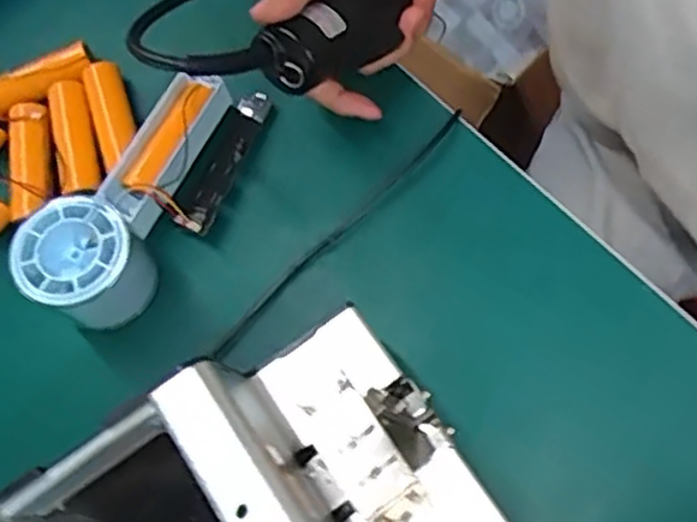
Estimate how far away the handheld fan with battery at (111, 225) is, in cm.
43.4
